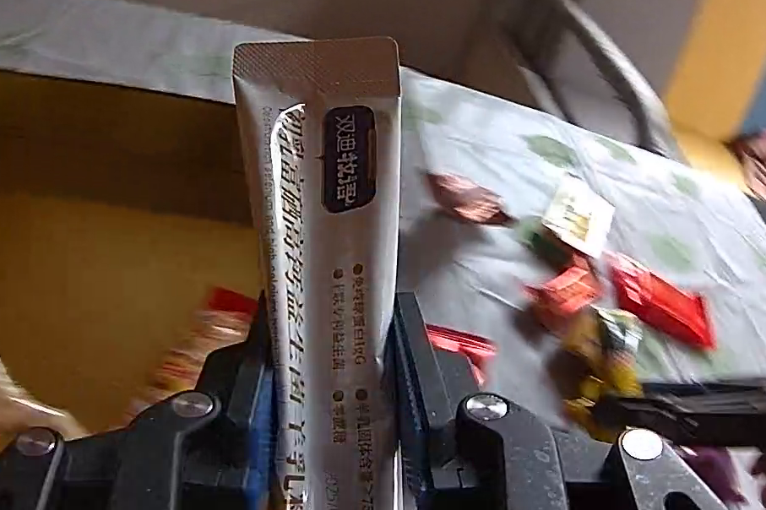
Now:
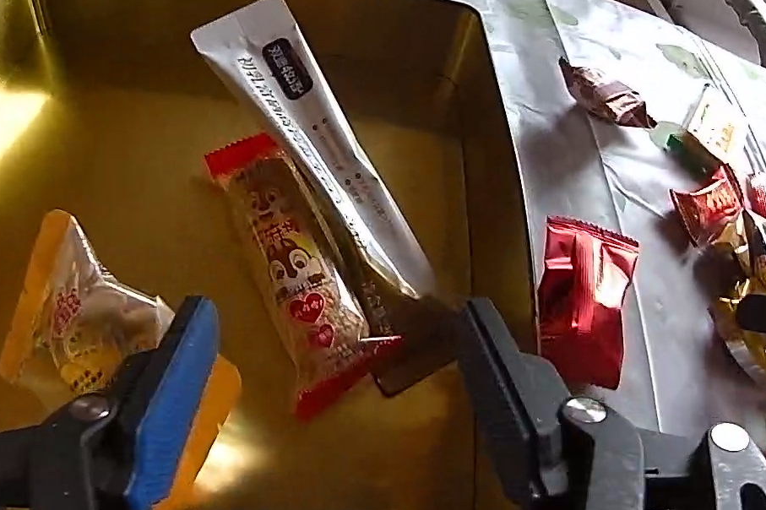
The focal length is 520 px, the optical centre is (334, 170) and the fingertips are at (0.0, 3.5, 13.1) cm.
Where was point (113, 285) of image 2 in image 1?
[20, 401]
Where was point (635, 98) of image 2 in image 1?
[493, 203]
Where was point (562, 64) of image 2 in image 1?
[423, 172]
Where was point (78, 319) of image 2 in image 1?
out of view
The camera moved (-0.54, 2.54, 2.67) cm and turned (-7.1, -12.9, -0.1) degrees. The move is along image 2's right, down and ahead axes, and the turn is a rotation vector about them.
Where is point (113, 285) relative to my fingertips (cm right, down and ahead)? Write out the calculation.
In image 1: (20, 401)
Lens distortion: too large to triangulate
Estimated depth ~ 15.3 cm
Right of the camera ~ -7.1 cm
Down from the camera ~ 3.7 cm
From the fingertips = (right, down, depth) - fingertips = (-7.1, 3.7, 15.3) - (0.0, 3.5, 13.1) = (-7.1, 0.2, 2.2) cm
Between the fingers? no
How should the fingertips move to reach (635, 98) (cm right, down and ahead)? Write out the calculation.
In image 1: (493, 203)
Lens distortion: too large to triangulate
Estimated depth ~ 28.3 cm
Right of the camera ~ 18.7 cm
Down from the camera ~ -4.5 cm
From the fingertips = (right, down, depth) - fingertips = (18.7, -4.5, 28.3) - (0.0, 3.5, 13.1) = (18.7, -8.0, 15.2) cm
Between the fingers? no
